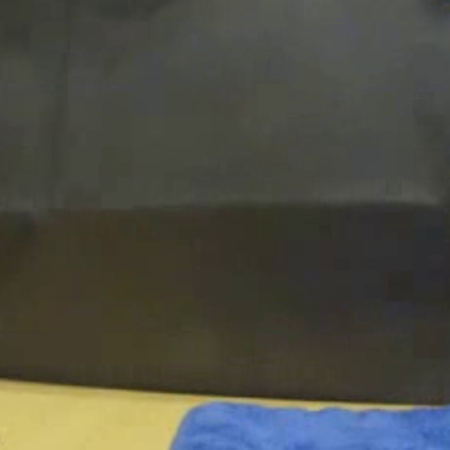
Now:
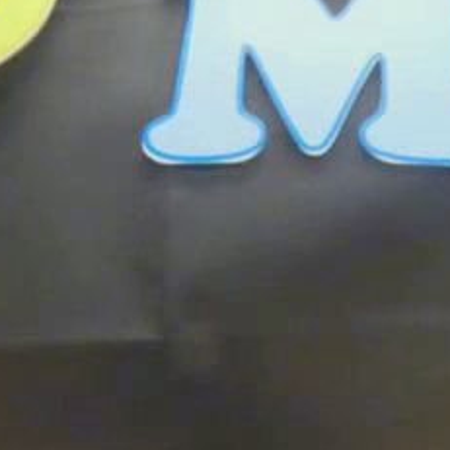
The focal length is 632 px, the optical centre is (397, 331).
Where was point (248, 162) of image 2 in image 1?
out of view
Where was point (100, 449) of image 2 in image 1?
[351, 339]
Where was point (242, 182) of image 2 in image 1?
out of view
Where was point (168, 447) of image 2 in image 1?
[438, 340]
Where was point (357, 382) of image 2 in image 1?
out of view
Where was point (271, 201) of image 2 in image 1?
out of view
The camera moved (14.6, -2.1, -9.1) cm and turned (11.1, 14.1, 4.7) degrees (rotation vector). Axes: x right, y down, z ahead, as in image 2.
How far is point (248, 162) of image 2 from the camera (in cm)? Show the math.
Same point in image 1: out of view, so can't triangulate
Depth ≈ 62.1 cm
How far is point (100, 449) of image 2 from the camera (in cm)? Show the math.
Same point in image 1: (351, 339)
Lens distortion: too large to triangulate
Depth ≈ 60.1 cm
